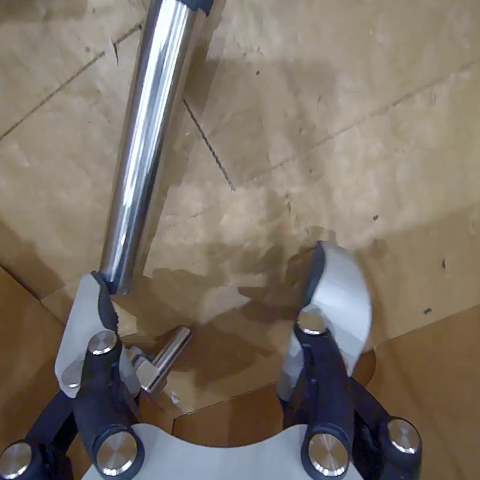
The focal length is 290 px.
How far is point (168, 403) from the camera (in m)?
0.187
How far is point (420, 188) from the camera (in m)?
0.118
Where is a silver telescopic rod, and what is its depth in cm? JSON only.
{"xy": [167, 37], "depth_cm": 7.9}
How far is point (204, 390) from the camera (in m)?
0.183
